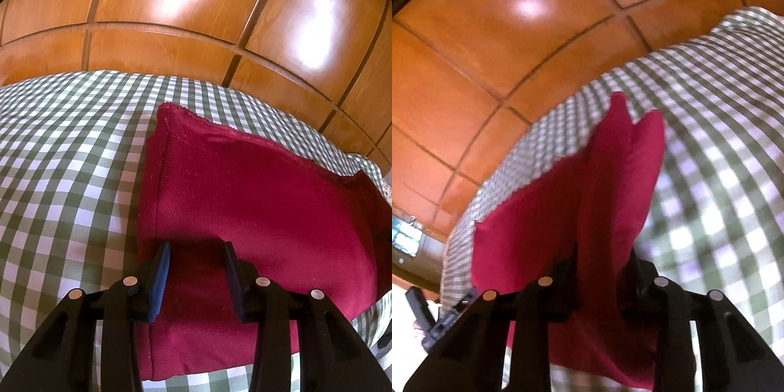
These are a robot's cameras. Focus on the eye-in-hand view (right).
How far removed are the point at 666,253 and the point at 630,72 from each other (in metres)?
0.34

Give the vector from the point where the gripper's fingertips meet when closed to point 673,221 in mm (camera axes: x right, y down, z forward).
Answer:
(63, -19, 16)

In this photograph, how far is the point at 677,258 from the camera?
127mm

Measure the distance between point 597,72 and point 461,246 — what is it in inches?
28.13

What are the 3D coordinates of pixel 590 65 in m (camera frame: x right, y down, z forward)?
(0.001, -0.332, 0.389)

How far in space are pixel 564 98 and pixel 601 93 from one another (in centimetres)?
16.6

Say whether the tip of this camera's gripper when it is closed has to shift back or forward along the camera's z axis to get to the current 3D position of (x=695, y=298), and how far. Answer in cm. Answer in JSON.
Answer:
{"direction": "back", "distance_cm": 6.4}

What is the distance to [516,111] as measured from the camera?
1.564 feet

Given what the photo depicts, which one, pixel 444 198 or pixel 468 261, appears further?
pixel 444 198

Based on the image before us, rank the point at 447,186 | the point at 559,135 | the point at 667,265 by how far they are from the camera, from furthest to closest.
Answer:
the point at 447,186, the point at 559,135, the point at 667,265

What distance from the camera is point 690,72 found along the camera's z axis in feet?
0.73

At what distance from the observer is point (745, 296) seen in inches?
3.02

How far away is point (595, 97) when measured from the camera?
0.35m

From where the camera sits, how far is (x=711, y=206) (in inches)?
4.98

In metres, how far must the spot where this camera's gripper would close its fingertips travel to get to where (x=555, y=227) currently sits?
0.09

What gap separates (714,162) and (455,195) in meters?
0.96

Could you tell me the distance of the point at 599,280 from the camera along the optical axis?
0.278 ft

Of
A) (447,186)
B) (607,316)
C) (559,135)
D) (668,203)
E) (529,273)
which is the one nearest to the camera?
(607,316)

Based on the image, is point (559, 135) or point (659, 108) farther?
point (559, 135)

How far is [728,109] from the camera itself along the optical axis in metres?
0.15

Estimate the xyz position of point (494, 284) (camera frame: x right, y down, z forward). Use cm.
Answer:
(-14.8, 13.6, 24.1)

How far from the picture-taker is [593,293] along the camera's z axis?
0.08 m

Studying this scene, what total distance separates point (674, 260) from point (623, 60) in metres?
0.47

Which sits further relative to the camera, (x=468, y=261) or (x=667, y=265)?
(x=468, y=261)

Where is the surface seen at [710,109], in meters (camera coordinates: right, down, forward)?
(0.146, -0.106, 0.171)

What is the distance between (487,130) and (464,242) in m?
0.38

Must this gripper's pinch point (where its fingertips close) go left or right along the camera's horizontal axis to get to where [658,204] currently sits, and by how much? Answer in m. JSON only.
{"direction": "right", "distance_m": 0.055}
